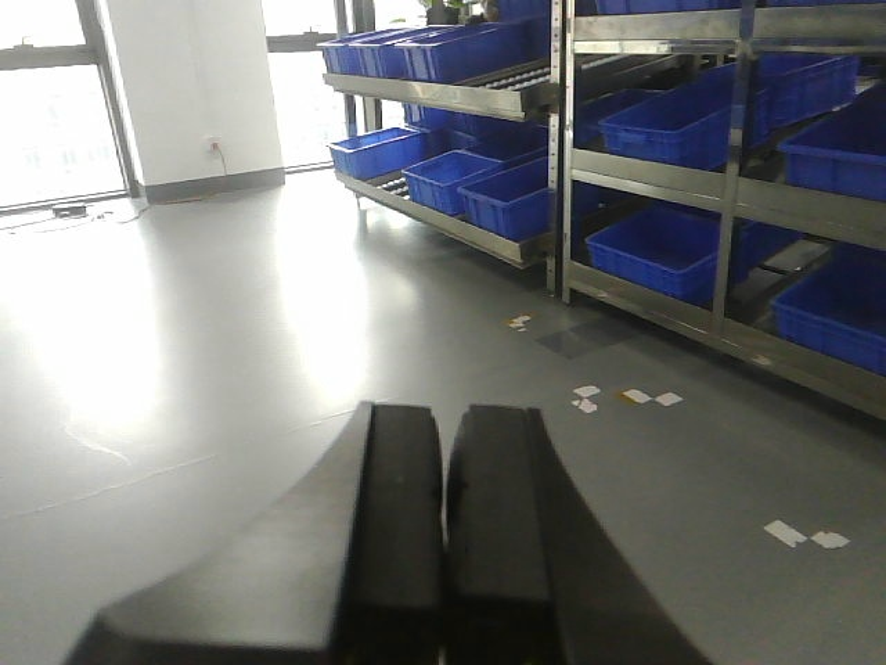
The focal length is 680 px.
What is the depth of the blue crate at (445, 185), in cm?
303.8
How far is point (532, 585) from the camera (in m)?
0.075
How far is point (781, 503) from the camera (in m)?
1.423
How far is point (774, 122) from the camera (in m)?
2.031
